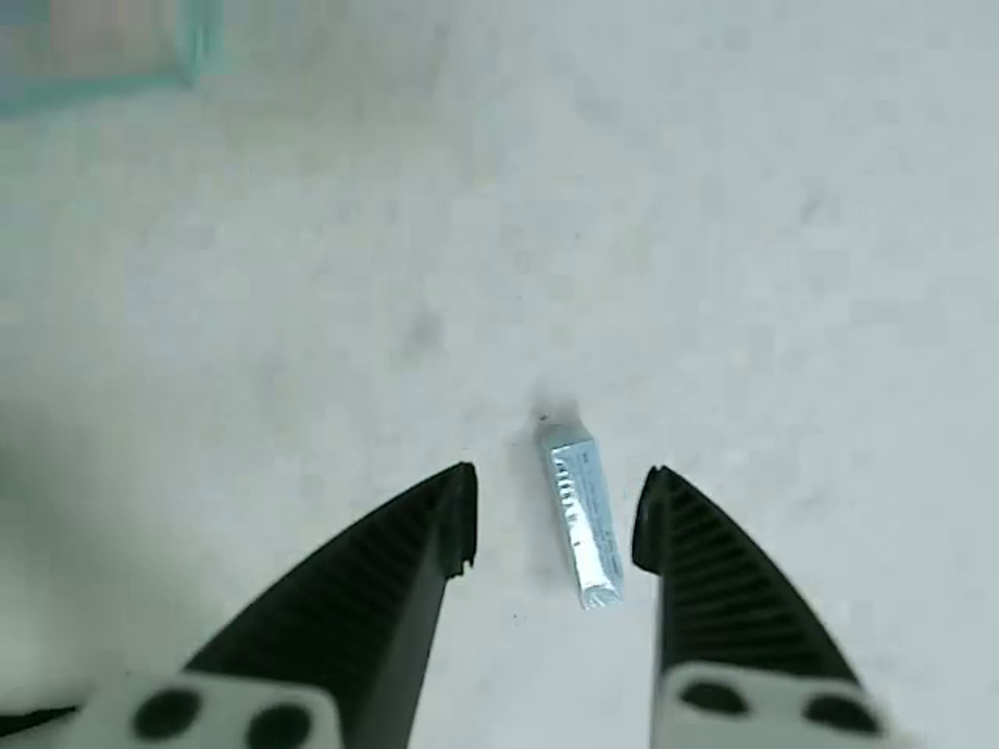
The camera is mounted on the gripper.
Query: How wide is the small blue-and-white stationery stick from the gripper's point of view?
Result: 1.7 cm
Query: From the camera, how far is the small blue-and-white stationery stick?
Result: 23.9 cm
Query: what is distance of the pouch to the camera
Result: 20.6 cm
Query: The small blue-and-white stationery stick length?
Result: 7.0 cm
